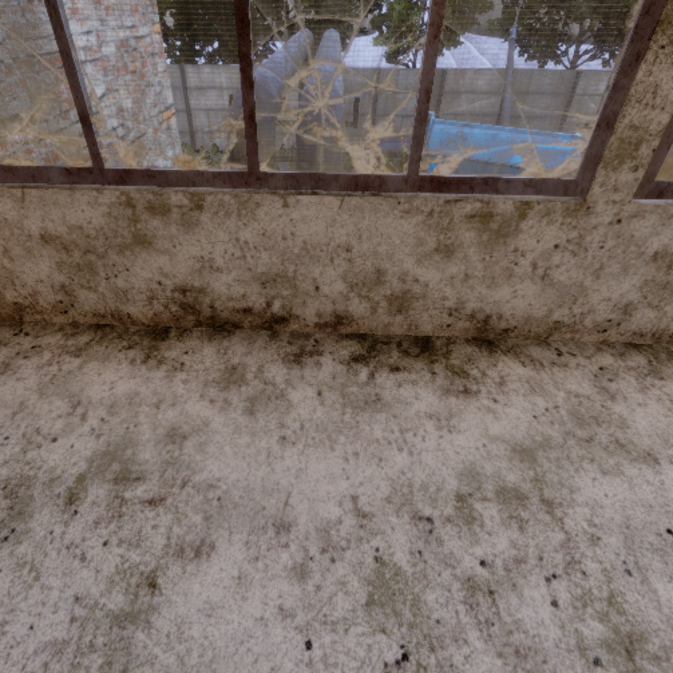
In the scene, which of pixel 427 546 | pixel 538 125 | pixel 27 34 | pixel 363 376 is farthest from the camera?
pixel 538 125

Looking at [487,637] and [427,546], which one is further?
[427,546]

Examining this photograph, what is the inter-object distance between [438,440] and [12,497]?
1.72 metres

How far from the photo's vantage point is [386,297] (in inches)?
91.3

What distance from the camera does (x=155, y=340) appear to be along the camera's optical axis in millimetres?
2338

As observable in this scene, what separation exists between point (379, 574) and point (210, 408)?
3.30 ft

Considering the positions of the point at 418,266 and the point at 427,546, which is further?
the point at 418,266

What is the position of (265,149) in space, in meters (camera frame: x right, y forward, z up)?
(-0.86, 5.03, 2.24)

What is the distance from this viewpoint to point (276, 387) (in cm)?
211

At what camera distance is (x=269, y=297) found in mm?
2317

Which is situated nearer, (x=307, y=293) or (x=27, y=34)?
(x=307, y=293)

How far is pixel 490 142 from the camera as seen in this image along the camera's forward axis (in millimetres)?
14157

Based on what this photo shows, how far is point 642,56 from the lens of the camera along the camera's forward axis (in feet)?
5.43

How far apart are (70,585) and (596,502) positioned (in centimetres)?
191

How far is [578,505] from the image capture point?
1.71 meters

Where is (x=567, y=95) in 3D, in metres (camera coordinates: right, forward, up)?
(10.26, 19.56, 10.76)

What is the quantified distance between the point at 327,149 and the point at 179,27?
1973 centimetres

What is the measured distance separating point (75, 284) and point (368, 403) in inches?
67.1

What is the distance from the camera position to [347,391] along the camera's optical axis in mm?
2111

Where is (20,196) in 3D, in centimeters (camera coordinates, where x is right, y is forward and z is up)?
(-151, 194, 67)

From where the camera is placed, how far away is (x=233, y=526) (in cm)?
156

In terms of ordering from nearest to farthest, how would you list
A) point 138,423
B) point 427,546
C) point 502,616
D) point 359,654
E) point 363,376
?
point 359,654, point 502,616, point 427,546, point 138,423, point 363,376

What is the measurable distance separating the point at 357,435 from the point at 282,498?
0.44 meters
